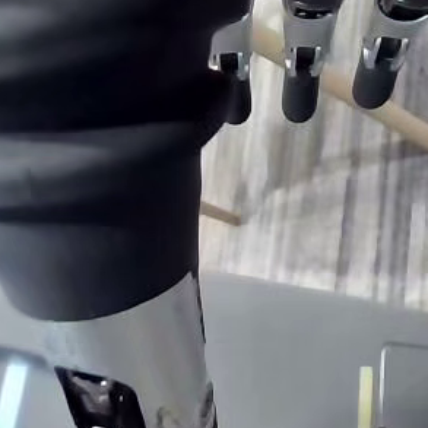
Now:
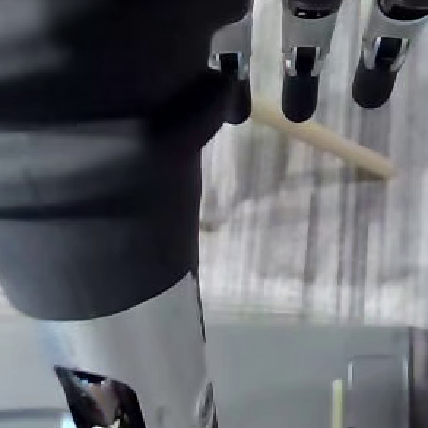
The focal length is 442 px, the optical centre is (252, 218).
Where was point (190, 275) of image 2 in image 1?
on the gripper
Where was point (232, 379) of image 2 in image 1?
[233, 349]
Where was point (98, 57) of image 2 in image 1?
on the gripper
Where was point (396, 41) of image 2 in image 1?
on the gripper
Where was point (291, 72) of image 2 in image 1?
on the gripper
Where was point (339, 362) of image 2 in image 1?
[370, 350]
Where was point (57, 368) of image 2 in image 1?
on the gripper
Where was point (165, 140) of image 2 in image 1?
on the gripper
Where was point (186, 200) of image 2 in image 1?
on the gripper
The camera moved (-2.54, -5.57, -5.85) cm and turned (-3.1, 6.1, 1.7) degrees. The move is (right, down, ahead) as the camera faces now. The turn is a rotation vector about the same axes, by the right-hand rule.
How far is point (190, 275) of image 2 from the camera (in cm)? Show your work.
In image 1: it moves with the camera, so can't triangulate
Depth by eye ≈ 6.4 cm
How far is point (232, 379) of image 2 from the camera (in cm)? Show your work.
In image 1: (233, 349)
Lens distortion: small
Without the rotation = (233, 349) rotated by (3.1, -6.1, -1.7) degrees = (190, 326)
Disparity in y = 326 − 379 = -53 px
Pixels from centre = 326 − 218 = 108 px
Depth = (focal length × move down − pixels from centre × move ahead) ÷ disparity = (442 × (-5.57) − 108 × (-5.85)) ÷ (-53) = (-2461.94 − (-631.8)) ÷ (-53) = -1830.14 ÷ (-53) = 34.5 cm
